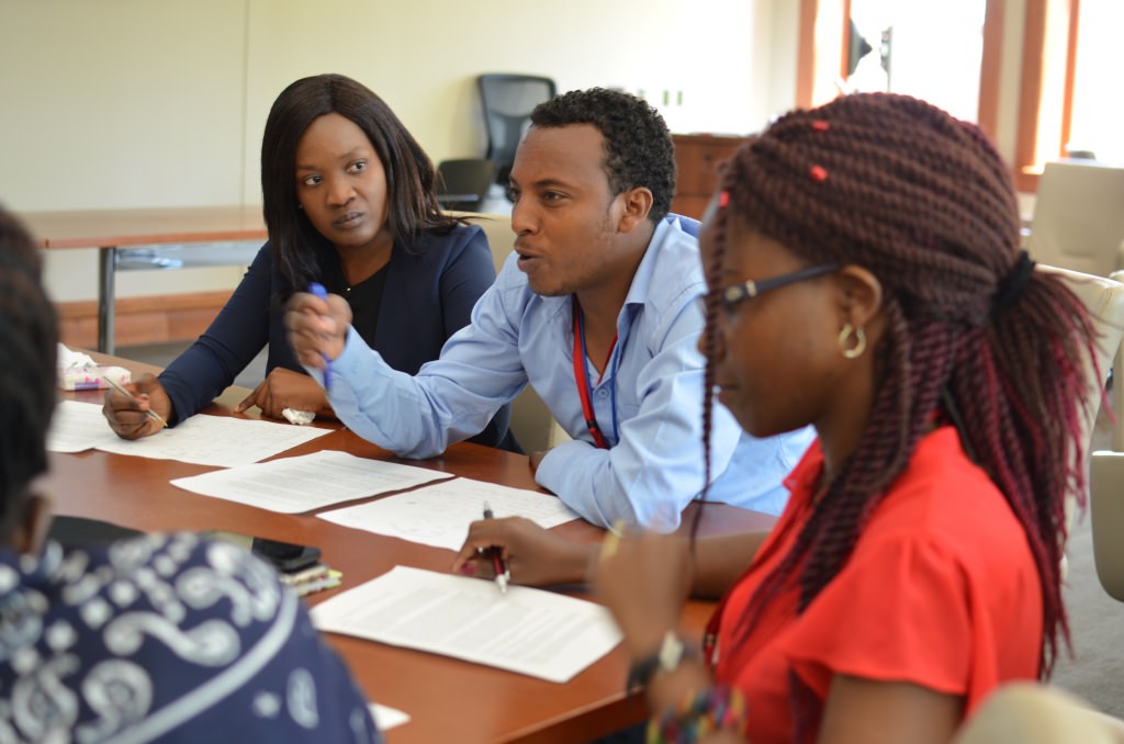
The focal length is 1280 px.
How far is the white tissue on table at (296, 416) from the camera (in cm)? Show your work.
Edge pixels: (281, 414), (314, 419)
Physical size ≈ 6.0 cm
Size in the image = sqrt((314 - 281)^2 + (419 - 414)^2) = 33 px
Depth = focal length * physical size / size in the image = 1280 * 6.0 / 33 = 232.7 cm
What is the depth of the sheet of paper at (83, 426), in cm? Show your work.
Edge pixels: (49, 437), (117, 437)
Physical size ≈ 11.8 cm
Size in the image = 117 - 49 = 68 px
Depth = focal length * physical size / size in the image = 1280 * 11.8 / 68 = 222.1 cm
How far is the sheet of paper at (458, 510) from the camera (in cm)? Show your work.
Edge pixels: (318, 515), (576, 518)
Physical size ≈ 36.1 cm
Size in the image = sqrt((576 - 318)^2 + (518 - 515)^2) = 258 px
Depth = focal length * physical size / size in the image = 1280 * 36.1 / 258 = 179.1 cm
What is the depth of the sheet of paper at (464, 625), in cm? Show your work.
Edge pixels: (342, 592), (610, 652)
Physical size ≈ 30.1 cm
Size in the image = sqrt((610 - 342)^2 + (652 - 592)^2) = 275 px
Depth = focal length * physical size / size in the image = 1280 * 30.1 / 275 = 140.1 cm
